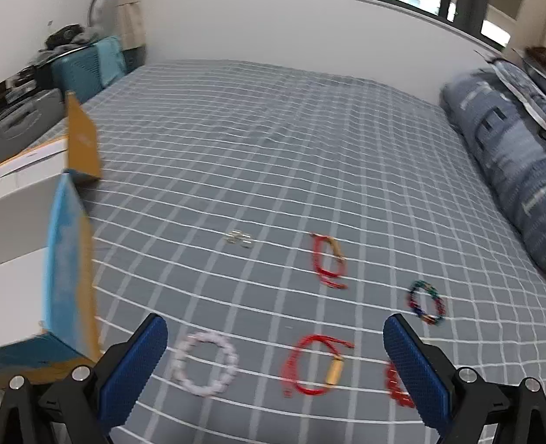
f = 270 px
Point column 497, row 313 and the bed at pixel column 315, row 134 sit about fifty-nine centimetres from each other.
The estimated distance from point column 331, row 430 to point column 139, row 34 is one hundred fifty centimetres.
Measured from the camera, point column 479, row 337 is twenty-seven centimetres away.
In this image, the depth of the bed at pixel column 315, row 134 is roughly sixty-eight centimetres.
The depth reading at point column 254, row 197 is forty-six centimetres.
